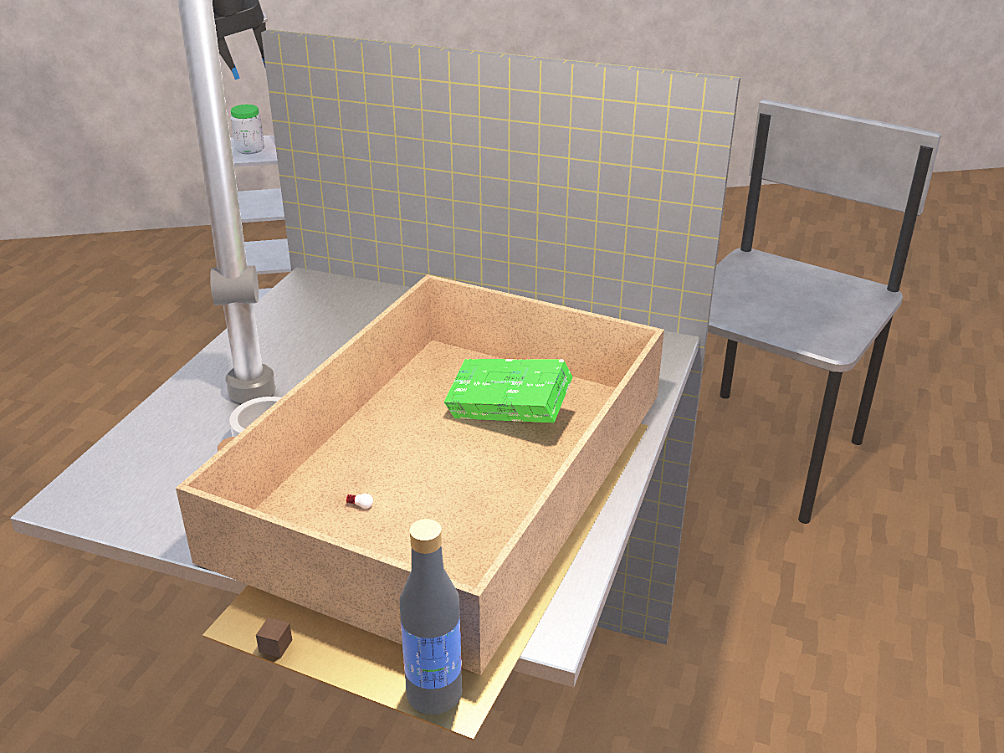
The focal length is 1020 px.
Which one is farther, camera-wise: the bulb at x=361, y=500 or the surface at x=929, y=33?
The surface at x=929, y=33.

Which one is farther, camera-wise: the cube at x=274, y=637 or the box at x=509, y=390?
The box.

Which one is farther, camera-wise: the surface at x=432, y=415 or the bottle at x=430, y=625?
The surface at x=432, y=415.

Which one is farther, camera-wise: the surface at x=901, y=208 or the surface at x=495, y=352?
The surface at x=901, y=208.

